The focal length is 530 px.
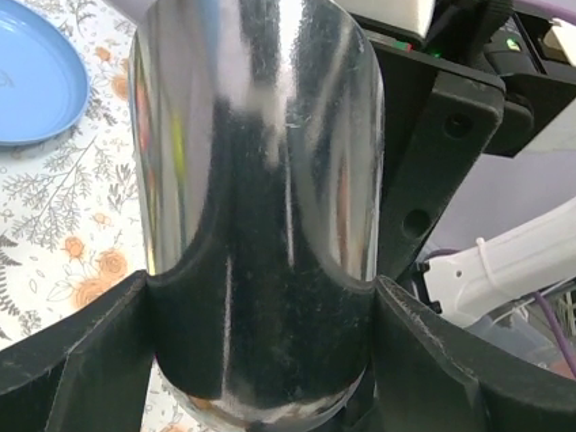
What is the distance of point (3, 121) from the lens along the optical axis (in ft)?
1.636

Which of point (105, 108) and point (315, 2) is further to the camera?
point (105, 108)

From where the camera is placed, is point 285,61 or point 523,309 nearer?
point 285,61

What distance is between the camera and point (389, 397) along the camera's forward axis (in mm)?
123

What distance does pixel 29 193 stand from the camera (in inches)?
19.05

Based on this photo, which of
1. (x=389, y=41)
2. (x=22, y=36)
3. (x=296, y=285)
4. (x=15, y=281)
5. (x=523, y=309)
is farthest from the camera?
(x=523, y=309)

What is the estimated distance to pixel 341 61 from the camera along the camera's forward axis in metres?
0.112

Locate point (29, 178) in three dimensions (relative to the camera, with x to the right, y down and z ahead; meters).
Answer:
(-0.244, -0.035, 0.491)

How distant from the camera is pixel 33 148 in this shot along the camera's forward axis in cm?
51.1

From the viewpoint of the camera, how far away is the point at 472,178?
0.803 metres

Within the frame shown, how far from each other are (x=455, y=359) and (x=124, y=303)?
0.070m

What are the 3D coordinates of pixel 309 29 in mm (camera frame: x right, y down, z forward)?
(4, -38, 110)

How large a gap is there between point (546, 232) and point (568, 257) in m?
0.027

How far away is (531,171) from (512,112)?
571mm

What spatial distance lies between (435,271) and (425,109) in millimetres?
400

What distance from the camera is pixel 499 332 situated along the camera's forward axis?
2.862 feet

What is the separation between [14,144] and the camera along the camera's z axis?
0.479m

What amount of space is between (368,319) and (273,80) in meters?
0.063

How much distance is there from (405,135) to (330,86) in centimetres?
6.3

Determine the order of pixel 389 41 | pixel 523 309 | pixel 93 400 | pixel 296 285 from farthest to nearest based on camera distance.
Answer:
pixel 523 309 > pixel 389 41 > pixel 296 285 > pixel 93 400

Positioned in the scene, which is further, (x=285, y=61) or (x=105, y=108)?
(x=105, y=108)

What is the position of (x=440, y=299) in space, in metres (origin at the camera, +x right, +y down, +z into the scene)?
(0.148, 0.081, 0.521)

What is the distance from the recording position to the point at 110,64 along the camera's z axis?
636 millimetres
